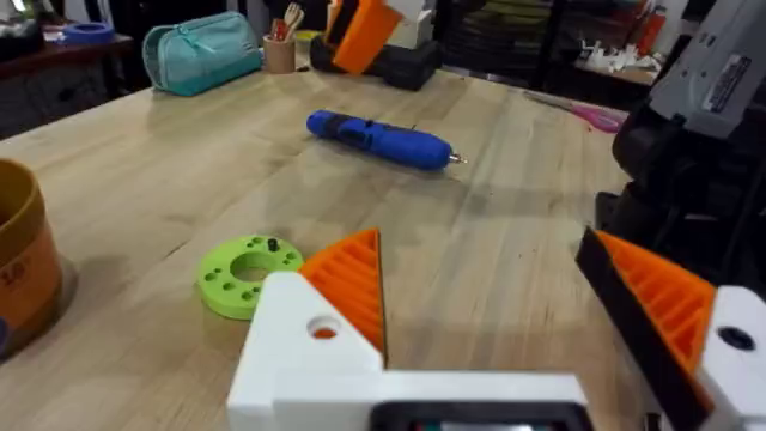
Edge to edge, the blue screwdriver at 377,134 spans 5 centimetres.
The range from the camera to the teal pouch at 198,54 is 69 centimetres.
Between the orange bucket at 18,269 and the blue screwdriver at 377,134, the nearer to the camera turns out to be the orange bucket.
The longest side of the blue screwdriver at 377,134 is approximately 22 centimetres.
